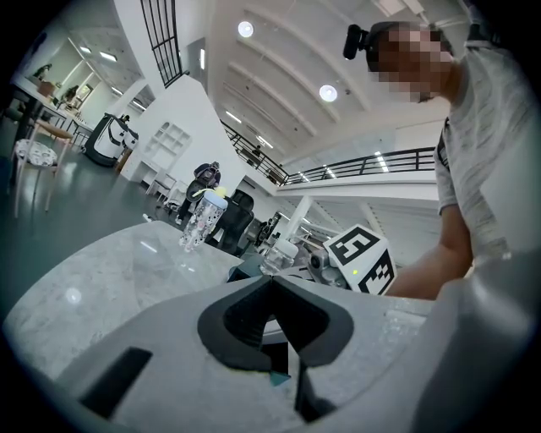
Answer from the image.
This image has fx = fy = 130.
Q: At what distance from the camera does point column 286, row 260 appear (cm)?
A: Somewhere near 33.2 cm.
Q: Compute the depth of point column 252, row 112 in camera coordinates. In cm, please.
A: 553.0 cm.
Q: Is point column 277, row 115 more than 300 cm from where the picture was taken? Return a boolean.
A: true
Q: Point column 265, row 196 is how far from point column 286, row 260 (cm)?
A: roughly 606.1 cm
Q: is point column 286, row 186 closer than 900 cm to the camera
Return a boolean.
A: true
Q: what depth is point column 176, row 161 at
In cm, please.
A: Depth: 287.3 cm.
